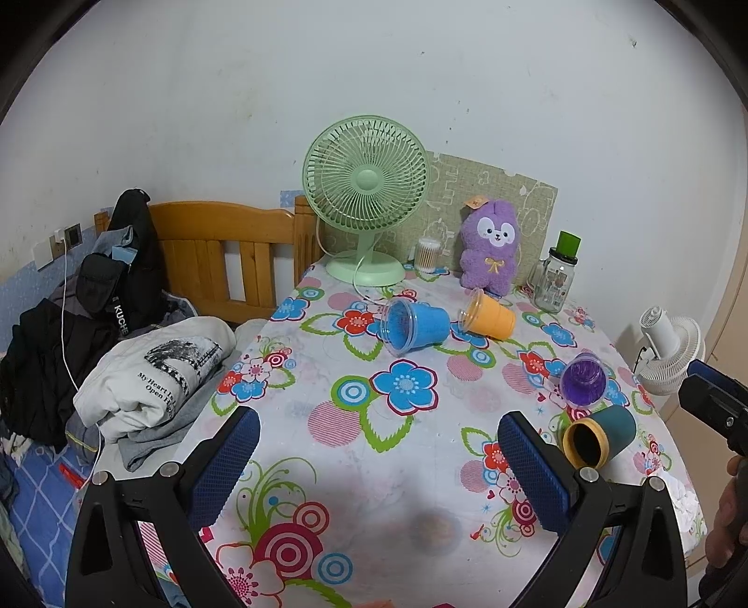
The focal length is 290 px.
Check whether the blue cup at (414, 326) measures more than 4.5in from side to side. no
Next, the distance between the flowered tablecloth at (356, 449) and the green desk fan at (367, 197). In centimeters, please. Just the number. 37.6
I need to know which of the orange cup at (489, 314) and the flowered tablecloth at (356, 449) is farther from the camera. orange cup
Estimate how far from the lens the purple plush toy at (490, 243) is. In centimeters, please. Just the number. 57.2
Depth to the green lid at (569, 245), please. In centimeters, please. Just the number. 50.4
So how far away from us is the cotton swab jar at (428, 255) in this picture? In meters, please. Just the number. 0.651
